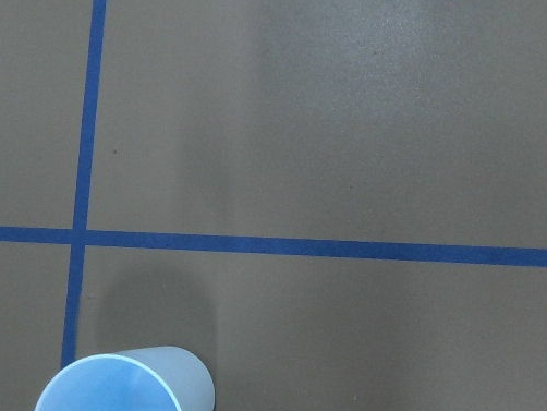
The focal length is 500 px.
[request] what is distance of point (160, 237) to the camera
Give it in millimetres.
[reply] 321 millimetres
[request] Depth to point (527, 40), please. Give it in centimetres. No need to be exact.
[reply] 30 centimetres
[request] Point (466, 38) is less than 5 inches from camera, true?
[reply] no
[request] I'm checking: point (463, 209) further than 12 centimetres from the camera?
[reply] yes
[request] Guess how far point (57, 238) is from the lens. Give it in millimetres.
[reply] 331 millimetres
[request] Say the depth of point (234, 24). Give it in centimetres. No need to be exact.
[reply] 33 centimetres
